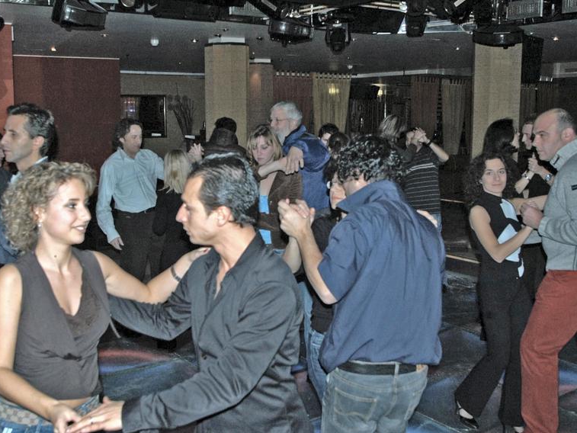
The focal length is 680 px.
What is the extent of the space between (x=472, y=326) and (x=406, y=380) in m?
3.41

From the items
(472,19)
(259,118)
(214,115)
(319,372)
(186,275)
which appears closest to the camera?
(186,275)

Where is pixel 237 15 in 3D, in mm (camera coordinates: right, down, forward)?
(-587, -2306, 7852)

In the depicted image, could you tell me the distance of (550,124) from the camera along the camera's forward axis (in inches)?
130

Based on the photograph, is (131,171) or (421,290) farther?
(131,171)

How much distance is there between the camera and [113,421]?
164cm

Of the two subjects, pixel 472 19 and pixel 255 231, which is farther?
pixel 472 19

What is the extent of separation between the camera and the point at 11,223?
1.97 m

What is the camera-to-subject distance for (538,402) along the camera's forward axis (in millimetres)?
3220

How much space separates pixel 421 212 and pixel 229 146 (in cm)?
156

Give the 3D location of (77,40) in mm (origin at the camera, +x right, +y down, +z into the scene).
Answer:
(-3169, -2648, 10230)

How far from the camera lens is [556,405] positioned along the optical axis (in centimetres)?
322

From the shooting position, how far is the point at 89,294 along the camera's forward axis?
200 centimetres

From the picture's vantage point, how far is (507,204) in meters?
3.58

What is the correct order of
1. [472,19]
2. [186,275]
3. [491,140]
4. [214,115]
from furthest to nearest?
[214,115], [472,19], [491,140], [186,275]

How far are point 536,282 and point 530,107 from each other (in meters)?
13.9

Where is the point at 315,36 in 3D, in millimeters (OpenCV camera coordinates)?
(402, -2710, 10343)

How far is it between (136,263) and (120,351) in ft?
2.16

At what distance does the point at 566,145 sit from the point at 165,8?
181 inches

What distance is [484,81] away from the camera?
957 centimetres

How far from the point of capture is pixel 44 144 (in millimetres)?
3164

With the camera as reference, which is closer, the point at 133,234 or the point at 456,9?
the point at 133,234

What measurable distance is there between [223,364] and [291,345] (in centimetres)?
23
